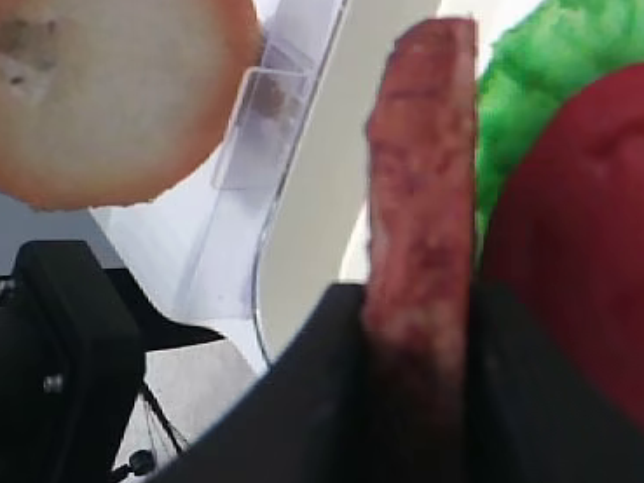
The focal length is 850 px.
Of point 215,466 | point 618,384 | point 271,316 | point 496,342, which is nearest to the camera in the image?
point 215,466

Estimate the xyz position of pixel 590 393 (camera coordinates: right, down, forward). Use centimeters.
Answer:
(2.8, 1.6, 8.7)

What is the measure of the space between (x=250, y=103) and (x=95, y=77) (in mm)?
47

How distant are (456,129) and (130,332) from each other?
327 millimetres

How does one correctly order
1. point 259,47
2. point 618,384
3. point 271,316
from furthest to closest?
point 259,47
point 271,316
point 618,384

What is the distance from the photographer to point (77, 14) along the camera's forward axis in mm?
242

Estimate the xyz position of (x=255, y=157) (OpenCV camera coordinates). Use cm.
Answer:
(-2.2, -2.8, 28.8)

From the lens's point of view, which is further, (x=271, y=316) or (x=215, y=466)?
(x=271, y=316)

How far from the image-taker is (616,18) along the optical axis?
0.154 metres

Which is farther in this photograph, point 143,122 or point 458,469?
point 143,122

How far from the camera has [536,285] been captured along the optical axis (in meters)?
0.159

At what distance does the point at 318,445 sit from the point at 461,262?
0.095ft

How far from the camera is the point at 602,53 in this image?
0.157 meters

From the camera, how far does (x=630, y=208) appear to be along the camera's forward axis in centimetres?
14.3

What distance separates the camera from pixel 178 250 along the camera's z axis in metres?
0.352

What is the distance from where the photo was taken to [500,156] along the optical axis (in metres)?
0.177

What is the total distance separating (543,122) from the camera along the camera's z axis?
0.169m

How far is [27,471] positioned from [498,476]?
363 mm

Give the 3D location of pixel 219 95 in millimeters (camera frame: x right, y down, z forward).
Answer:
(-33, -48, 279)

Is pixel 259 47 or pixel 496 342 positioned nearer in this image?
pixel 496 342

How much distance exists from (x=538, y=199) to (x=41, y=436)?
0.312m

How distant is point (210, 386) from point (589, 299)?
1.893m

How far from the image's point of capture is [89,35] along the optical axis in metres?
0.246
